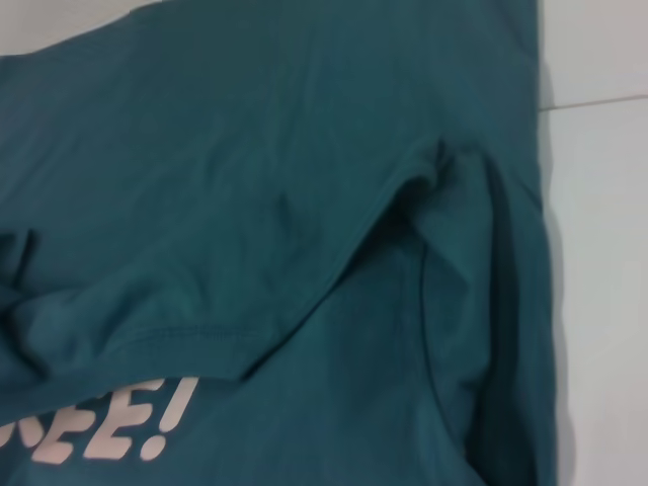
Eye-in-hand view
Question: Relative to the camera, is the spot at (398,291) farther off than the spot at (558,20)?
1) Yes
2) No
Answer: 2) No

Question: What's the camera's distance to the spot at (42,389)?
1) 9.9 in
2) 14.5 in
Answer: 2) 14.5 in

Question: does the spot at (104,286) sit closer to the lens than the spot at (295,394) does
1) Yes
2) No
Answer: 2) No

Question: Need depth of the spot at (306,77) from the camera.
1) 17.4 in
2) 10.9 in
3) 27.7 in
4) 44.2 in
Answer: 1) 17.4 in

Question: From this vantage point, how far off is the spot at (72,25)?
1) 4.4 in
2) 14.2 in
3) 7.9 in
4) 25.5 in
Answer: 4) 25.5 in

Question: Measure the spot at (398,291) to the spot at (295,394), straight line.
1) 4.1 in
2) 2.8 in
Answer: 2) 2.8 in

